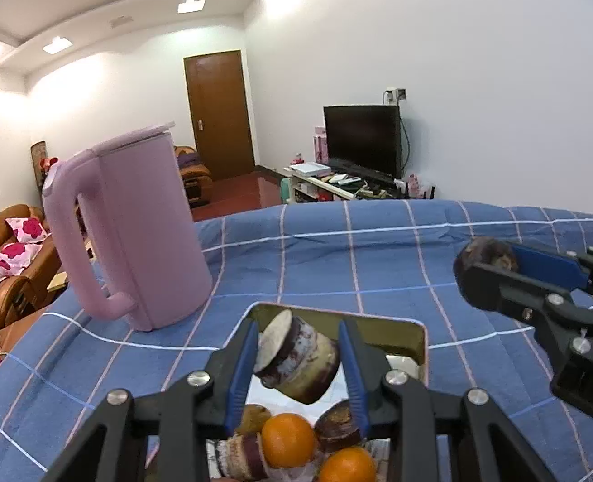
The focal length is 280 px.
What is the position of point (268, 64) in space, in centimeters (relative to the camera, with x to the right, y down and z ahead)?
(-36.5, -228.9, 303.4)

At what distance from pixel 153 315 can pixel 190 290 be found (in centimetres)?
5.5

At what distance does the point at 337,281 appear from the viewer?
12.93 inches

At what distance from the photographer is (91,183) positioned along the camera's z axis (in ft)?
0.642

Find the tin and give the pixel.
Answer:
(419,345)

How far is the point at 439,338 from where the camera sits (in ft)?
0.753

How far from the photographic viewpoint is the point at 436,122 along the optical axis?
50.80 inches

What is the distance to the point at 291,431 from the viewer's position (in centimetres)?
14.1

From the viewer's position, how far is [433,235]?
340mm

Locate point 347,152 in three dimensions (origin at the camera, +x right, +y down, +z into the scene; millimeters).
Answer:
(369, -639, 1907)

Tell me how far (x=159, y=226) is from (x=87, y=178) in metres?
0.094

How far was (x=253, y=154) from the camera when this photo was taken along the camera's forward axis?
434.5cm

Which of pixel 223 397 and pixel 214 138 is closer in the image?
pixel 223 397

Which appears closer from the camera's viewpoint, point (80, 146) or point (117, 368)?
point (117, 368)

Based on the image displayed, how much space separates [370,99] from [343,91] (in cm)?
34.0

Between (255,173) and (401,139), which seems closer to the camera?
(401,139)

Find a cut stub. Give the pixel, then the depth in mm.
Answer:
(294,361), 100 mm

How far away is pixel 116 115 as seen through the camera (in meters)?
3.067

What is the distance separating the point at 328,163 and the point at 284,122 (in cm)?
134.9
